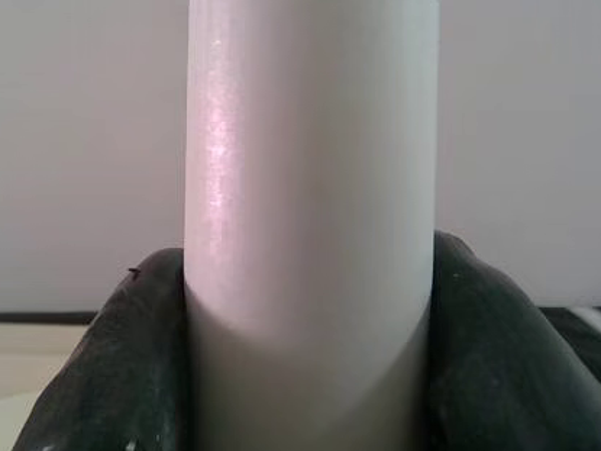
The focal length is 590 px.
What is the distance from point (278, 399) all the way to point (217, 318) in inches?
0.46

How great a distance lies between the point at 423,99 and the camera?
0.071 metres

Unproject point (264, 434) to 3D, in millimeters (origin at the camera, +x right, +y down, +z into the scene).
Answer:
(-4, 24, 69)

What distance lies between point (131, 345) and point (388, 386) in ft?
0.098

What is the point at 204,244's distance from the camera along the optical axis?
2.80 inches

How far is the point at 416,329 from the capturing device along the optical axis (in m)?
0.071

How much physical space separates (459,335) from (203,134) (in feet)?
0.123

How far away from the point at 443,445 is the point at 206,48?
2.04 inches

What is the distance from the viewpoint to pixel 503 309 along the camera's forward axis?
6.7 cm

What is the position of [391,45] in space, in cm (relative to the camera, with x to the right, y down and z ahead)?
(1.0, -2.0, 6.7)

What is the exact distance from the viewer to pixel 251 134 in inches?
2.65

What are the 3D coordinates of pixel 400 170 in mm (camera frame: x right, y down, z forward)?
(11, -6, 69)

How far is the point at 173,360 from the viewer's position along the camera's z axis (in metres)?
0.067

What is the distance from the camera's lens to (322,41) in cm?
6.6

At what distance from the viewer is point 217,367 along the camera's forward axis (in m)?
0.071

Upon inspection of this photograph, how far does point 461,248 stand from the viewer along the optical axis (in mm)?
78
